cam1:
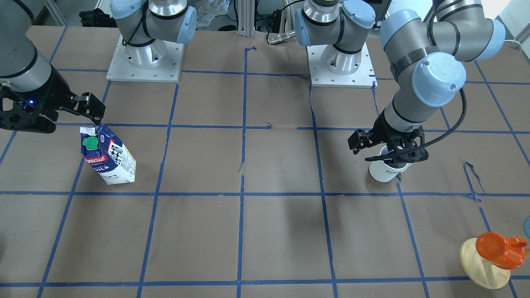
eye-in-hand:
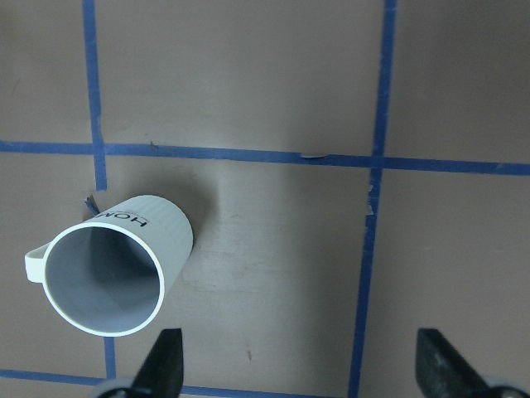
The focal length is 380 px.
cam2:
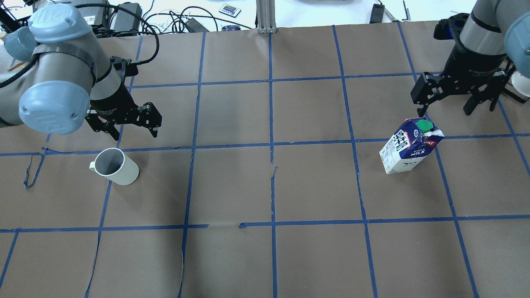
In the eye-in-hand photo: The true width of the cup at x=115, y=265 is 7.8 centimeters.
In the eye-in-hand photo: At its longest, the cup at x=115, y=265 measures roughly 11.8 centimeters.
